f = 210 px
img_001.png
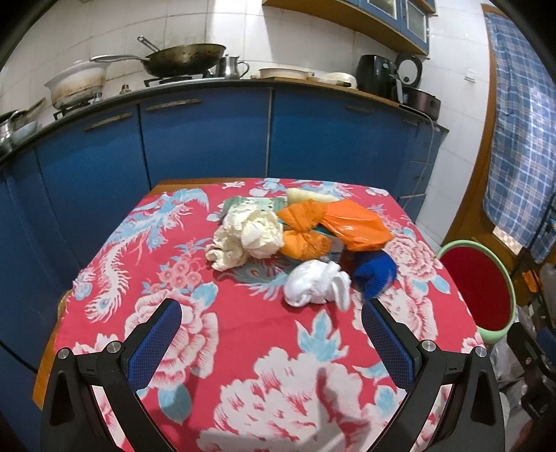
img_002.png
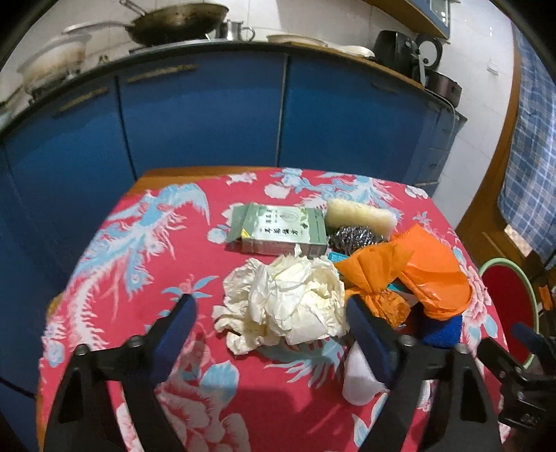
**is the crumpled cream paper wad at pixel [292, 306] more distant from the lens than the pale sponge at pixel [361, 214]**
no

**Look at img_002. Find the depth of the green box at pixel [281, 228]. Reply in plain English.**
Maybe 219 mm.

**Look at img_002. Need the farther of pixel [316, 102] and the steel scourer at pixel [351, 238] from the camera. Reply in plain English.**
Pixel [316, 102] is deeper.

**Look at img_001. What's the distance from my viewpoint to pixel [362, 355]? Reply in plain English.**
Looks like 175 mm.

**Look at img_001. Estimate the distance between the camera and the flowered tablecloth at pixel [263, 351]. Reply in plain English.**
182 mm or so.

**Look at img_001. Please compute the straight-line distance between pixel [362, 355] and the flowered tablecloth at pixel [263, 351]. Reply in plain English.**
My estimate is 97 mm.

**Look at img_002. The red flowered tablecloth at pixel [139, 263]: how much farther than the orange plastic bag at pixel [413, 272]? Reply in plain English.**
The red flowered tablecloth at pixel [139, 263] is farther by 70 mm.

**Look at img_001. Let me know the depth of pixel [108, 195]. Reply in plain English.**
The camera is 495 mm from pixel [108, 195].

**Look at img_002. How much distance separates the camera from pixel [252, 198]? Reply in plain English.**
Around 297 mm.

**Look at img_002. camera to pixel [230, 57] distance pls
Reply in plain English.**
Approximately 332 mm.

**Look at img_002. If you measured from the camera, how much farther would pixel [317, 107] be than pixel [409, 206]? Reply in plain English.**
Pixel [317, 107] sits 183 mm further back.

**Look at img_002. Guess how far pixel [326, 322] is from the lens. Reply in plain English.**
Approximately 110 mm.

